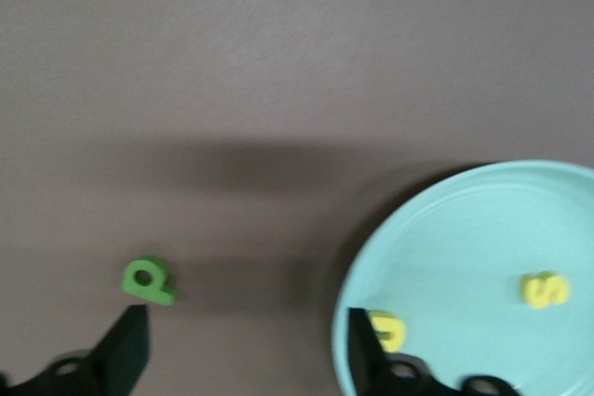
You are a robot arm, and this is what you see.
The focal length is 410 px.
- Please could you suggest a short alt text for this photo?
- Gripper above colourful letter-shaped pieces and a plate
- In camera terms, does the TCP go up or down to point at the green plate at (x=484, y=237)?
- up
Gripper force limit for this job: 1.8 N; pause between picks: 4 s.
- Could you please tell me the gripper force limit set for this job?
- 1.8 N
- How much more forward travel do the fingers need to be level with the green plate at (x=484, y=237) in cm?
- 7.6 centimetres
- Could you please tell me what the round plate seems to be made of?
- It seems to be made of plastic.
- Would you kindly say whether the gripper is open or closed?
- Open
- Side of the green plate at (x=484, y=237) with respect to the end effector: left or right?
- right
